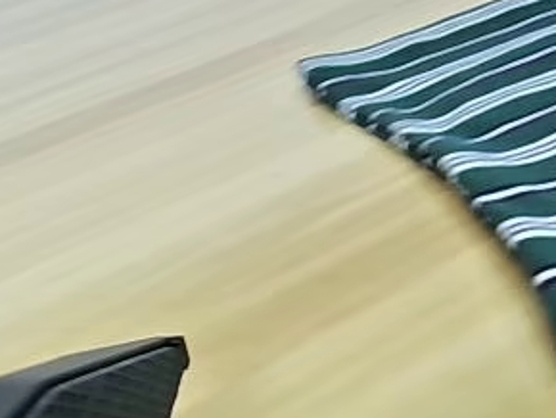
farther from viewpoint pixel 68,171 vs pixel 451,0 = Pixel 451,0
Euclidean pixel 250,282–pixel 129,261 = 0.042 m
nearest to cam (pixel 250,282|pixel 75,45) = Pixel 250,282
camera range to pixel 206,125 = 0.239 m
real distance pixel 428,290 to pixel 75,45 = 0.314 m
